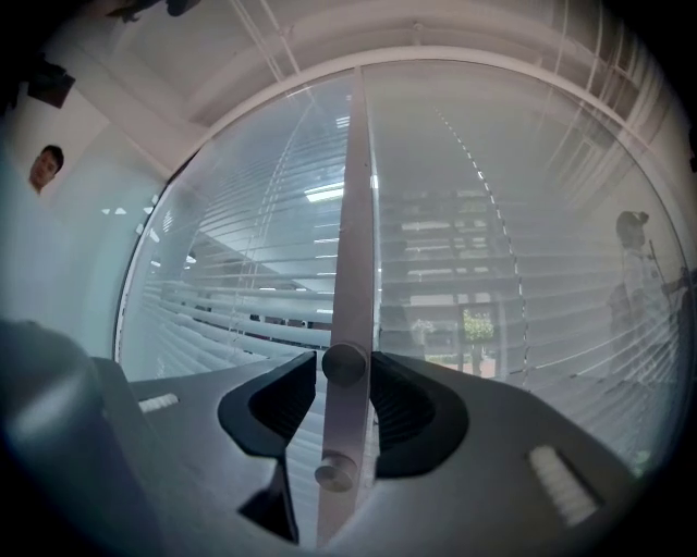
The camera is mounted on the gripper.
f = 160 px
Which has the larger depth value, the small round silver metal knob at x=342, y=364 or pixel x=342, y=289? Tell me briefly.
The more distant is pixel x=342, y=289.

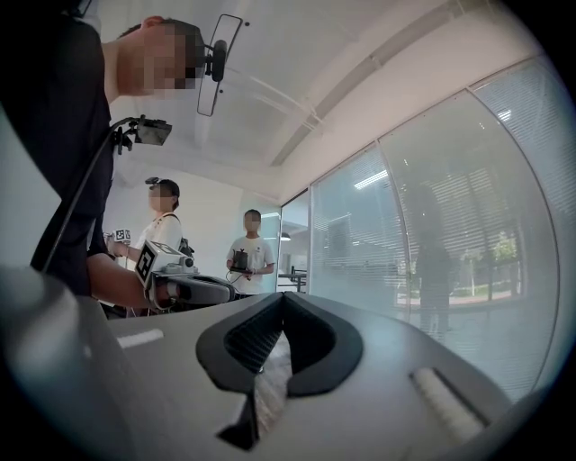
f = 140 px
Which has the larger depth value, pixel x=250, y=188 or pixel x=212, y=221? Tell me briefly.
The more distant is pixel x=250, y=188.

